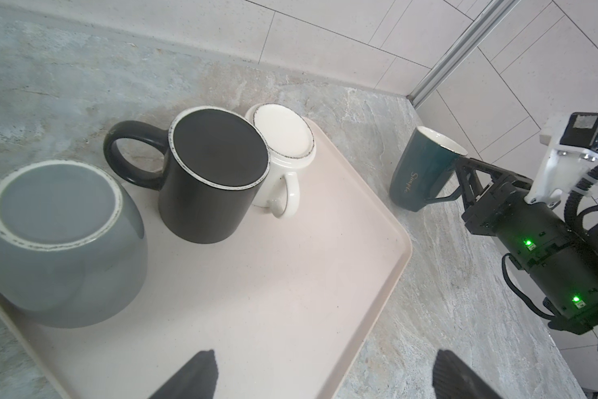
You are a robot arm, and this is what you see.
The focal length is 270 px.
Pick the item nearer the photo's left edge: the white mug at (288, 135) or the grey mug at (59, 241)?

the grey mug

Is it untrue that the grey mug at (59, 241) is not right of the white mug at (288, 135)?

no

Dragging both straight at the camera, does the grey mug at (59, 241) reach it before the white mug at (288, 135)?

yes

